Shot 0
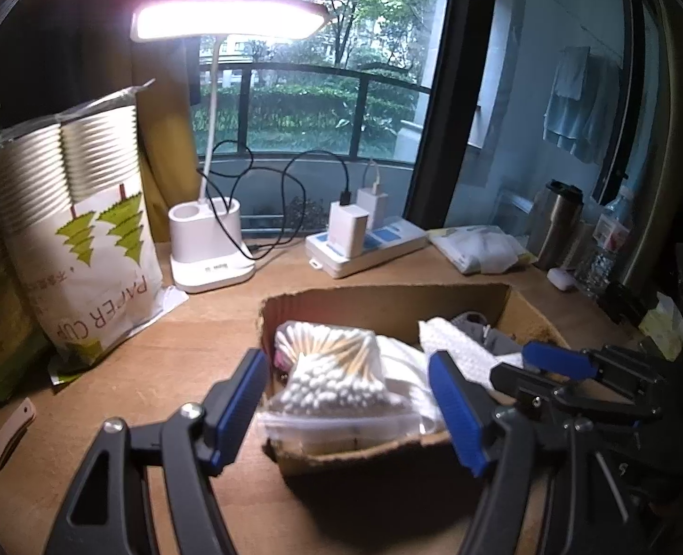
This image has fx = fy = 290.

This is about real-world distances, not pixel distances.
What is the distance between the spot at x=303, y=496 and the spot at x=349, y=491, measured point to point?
3.2 cm

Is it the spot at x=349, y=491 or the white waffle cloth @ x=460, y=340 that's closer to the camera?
the spot at x=349, y=491

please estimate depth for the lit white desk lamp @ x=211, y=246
31.9 cm

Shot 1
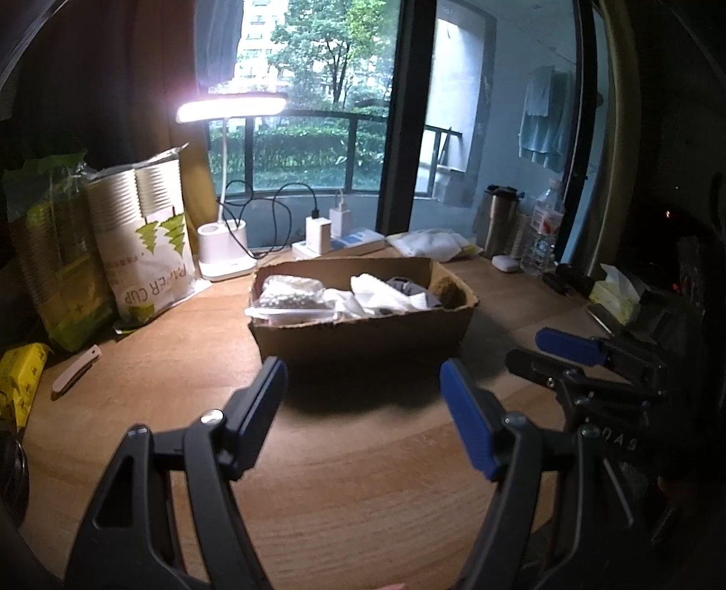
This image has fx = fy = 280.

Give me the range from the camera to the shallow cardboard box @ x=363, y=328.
27.5 cm

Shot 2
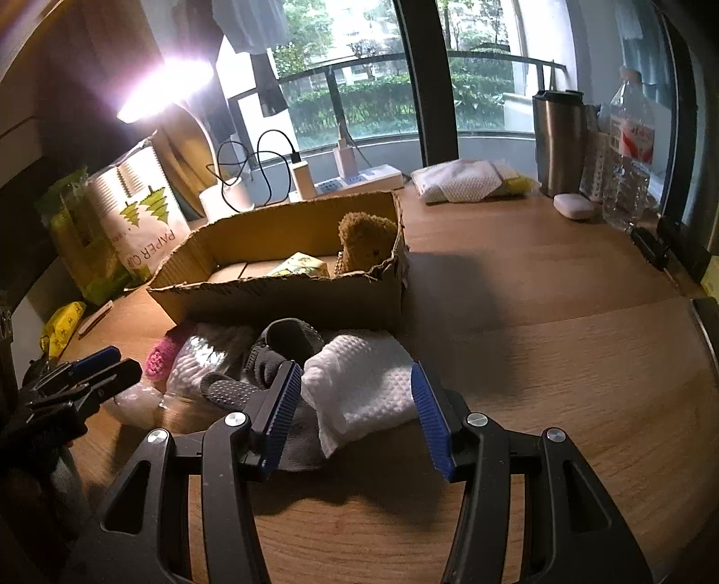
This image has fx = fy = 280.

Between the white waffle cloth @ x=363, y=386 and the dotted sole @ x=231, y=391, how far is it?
9.0 cm

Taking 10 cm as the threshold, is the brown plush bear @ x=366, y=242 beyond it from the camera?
yep

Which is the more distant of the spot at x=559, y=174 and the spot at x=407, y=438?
the spot at x=559, y=174

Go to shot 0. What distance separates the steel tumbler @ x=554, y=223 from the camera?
41.8 cm

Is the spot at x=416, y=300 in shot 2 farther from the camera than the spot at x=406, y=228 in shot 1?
nope

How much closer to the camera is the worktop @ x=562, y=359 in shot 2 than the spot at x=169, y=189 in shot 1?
13.1 cm

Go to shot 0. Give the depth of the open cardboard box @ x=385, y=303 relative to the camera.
25.0 cm

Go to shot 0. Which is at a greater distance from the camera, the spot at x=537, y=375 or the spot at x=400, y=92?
the spot at x=400, y=92

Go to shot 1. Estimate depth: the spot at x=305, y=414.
24.4 cm

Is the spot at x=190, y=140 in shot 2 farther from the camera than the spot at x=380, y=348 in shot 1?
yep

